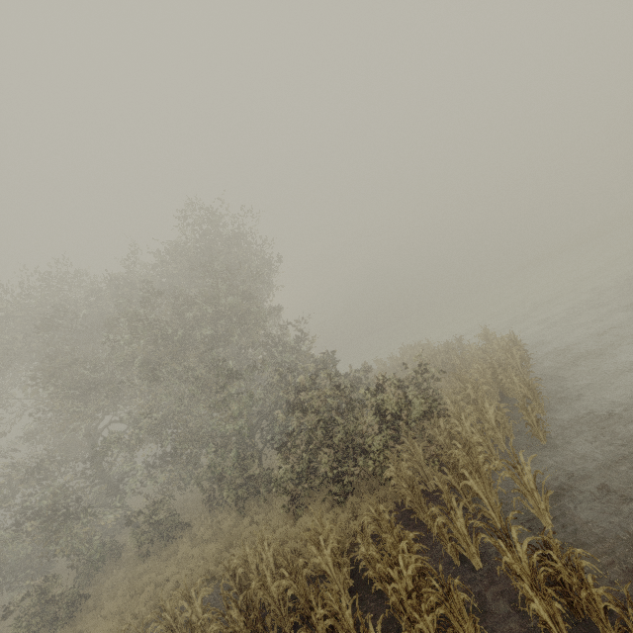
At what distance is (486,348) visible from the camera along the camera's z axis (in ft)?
54.3

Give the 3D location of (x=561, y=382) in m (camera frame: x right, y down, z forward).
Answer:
(9.69, 2.60, 12.53)

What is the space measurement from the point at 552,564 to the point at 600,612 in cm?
69

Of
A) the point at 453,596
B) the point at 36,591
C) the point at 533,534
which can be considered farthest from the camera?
the point at 36,591

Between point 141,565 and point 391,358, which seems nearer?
point 141,565

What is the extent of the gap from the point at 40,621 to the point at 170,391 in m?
9.42

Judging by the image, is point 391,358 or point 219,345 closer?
point 219,345

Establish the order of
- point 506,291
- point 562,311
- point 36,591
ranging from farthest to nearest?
point 506,291 > point 562,311 > point 36,591

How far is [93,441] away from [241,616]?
18.2 metres

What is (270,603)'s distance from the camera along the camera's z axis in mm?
7516

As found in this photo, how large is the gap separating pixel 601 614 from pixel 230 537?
1158 centimetres

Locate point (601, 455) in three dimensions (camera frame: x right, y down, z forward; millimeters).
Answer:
(7290, 3550, 8086)

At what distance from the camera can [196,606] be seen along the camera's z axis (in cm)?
820

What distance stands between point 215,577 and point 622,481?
12748 mm

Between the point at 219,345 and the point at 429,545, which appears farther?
the point at 219,345

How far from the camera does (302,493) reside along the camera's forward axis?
13891 mm

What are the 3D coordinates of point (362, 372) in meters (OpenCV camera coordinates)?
(2.72, 3.31, 18.73)

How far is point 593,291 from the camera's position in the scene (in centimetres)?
2220

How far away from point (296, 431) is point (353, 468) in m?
2.72

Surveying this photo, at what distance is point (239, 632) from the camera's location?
247 inches
